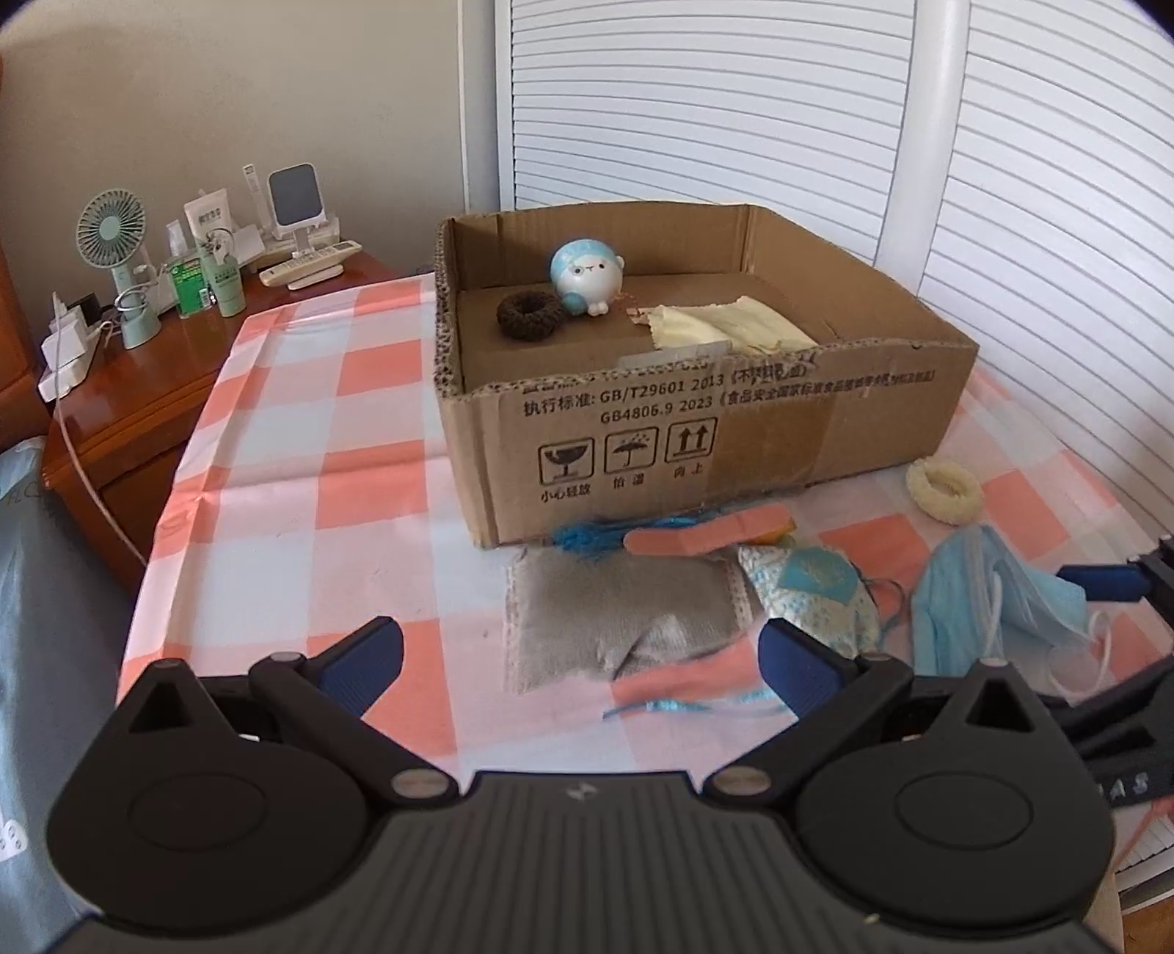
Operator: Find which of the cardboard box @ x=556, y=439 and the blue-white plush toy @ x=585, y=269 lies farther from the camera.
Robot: The blue-white plush toy.
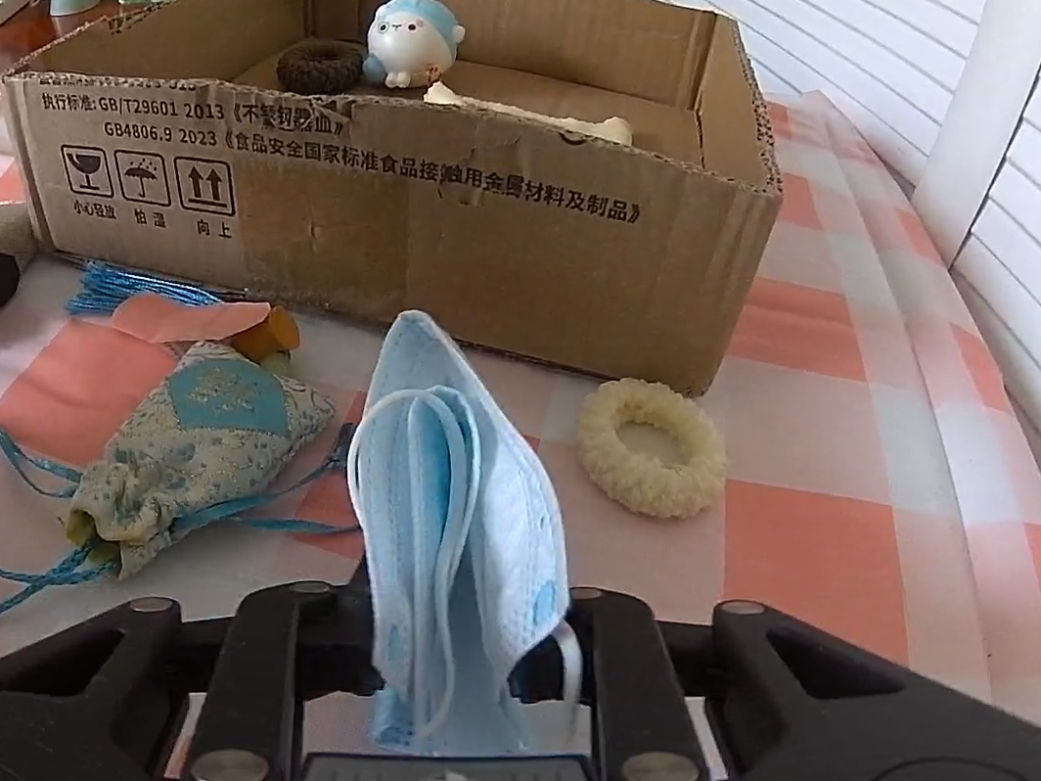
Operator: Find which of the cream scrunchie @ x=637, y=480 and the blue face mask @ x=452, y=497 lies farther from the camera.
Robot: The cream scrunchie.
